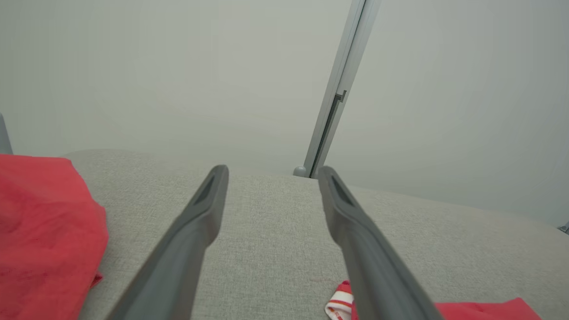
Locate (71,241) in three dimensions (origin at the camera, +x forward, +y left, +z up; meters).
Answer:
(0.176, 0.165, -0.063)

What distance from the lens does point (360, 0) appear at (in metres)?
0.583

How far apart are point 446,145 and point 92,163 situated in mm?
914

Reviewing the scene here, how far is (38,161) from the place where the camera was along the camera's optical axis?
0.204m

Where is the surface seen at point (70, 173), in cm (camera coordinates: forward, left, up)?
(22.2, 20.7, -1.3)

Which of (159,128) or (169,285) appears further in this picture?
(159,128)

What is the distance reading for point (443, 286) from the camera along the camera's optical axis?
276 mm

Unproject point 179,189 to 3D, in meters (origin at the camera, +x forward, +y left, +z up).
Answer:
(0.342, 0.152, -0.044)

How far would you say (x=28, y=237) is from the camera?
0.155m

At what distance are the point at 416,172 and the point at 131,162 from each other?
0.813m

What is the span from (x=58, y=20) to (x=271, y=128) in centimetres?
63.6

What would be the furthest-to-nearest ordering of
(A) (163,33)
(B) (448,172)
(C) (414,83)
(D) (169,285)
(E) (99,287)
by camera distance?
(B) (448,172) → (C) (414,83) → (A) (163,33) → (E) (99,287) → (D) (169,285)

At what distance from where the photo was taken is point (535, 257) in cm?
37.4

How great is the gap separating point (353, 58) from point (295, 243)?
0.547 meters

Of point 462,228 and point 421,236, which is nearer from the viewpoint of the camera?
point 421,236

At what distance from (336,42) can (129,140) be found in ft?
2.231

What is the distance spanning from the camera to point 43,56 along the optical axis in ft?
2.016

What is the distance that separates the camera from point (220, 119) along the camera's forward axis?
709 millimetres

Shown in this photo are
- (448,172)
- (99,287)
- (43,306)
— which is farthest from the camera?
(448,172)

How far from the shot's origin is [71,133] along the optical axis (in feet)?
2.356

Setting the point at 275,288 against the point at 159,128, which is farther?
the point at 159,128

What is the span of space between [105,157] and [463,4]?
880 millimetres

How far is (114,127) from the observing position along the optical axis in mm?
712
